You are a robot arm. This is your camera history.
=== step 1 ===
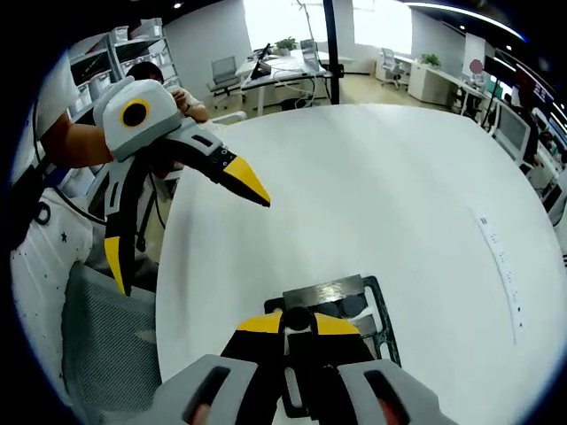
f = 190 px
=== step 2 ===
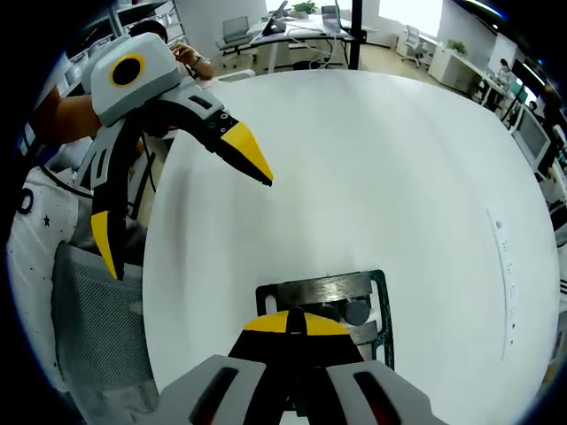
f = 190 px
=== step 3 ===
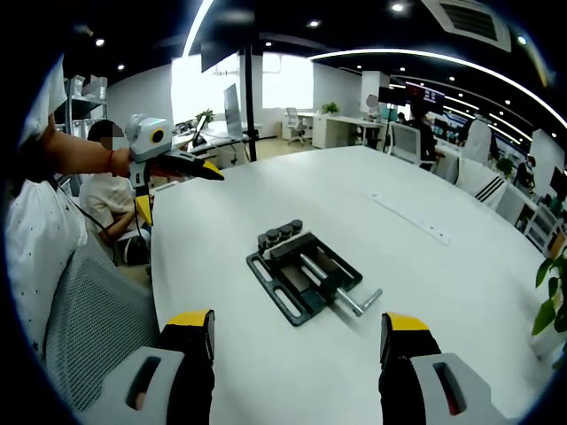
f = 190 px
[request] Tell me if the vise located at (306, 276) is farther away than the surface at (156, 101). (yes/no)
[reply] no
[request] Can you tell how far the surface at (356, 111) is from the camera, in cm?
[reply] The surface at (356, 111) sits 494.4 cm from the camera.
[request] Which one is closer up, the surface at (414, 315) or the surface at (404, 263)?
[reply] Comparing how far the surface at (414, 315) and the surface at (404, 263) are from the camera, the nearer is the surface at (414, 315).
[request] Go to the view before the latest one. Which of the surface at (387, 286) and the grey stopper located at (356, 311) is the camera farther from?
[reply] Checking the surface at (387, 286) against the grey stopper located at (356, 311), the farther from the camera turns out to be the surface at (387, 286).
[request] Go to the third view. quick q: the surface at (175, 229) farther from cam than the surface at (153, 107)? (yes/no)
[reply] no
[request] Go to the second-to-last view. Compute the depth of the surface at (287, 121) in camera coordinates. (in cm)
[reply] The surface at (287, 121) is at a depth of 29.2 cm.
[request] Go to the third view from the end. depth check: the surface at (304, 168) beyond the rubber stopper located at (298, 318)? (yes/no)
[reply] yes
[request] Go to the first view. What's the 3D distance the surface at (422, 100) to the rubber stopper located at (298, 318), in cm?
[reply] A string stretched from the surface at (422, 100) to the rubber stopper located at (298, 318) would measure 371.4 cm.
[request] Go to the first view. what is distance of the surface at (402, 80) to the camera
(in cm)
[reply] The surface at (402, 80) appears at a camera distance of 237.8 cm.
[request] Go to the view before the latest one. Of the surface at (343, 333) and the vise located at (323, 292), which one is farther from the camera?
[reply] As for the vise located at (323, 292) and the surface at (343, 333), the farther away is the vise located at (323, 292).
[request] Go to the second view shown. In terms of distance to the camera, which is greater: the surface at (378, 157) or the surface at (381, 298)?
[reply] Given the surface at (378, 157) and the surface at (381, 298), the farther one from the lens is the surface at (378, 157).
